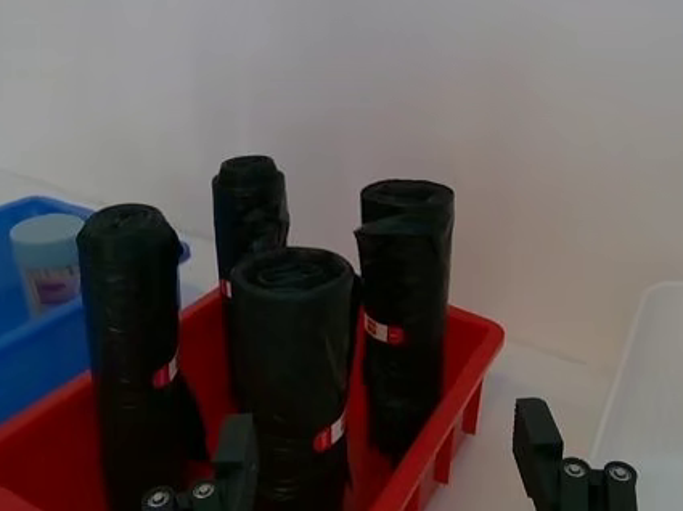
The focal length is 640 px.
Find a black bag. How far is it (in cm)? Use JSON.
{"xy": [150, 420], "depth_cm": 29.6}
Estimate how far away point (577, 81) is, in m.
0.398
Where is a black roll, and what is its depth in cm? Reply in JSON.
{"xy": [402, 237], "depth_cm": 30.2}
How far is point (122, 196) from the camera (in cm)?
66.3
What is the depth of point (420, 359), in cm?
33.8
